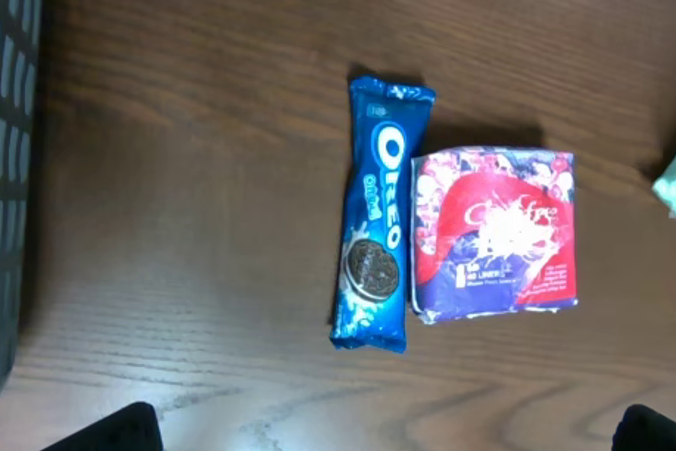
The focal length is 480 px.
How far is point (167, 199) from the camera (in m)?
0.321
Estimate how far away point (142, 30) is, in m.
0.306
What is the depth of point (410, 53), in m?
0.367
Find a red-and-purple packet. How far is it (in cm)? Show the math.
Pixel: (492, 193)
Edge pixels: (492, 147), (495, 312)
Span in the image = √((495 − 492)² + (312 − 147)²) = 165 px
Real span ≈ 11.9 cm
Depth = focal length × real span / span in the image = 480 × 11.9 / 165 = 34.6 cm
